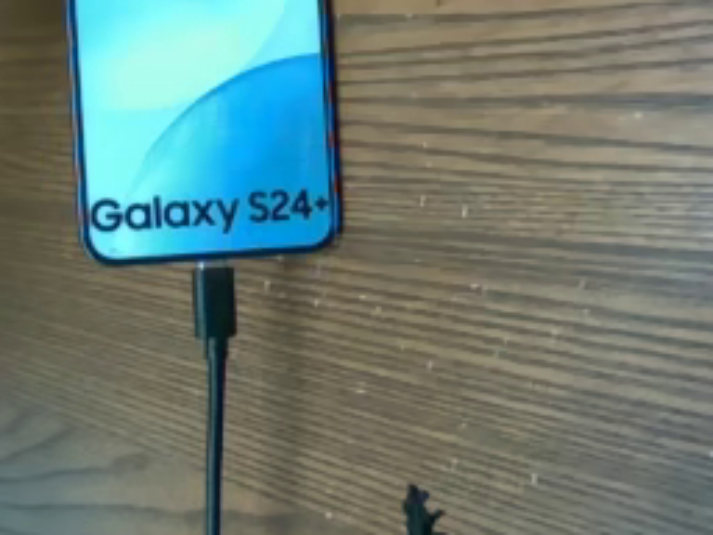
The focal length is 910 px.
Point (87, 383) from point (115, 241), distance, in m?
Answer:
About 0.092 m.
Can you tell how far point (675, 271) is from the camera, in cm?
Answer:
About 22.1 cm.
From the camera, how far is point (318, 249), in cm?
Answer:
About 27.5 cm.
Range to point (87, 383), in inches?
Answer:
About 13.6 in.
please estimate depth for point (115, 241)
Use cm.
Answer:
About 27.8 cm.
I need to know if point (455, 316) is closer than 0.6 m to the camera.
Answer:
Yes.
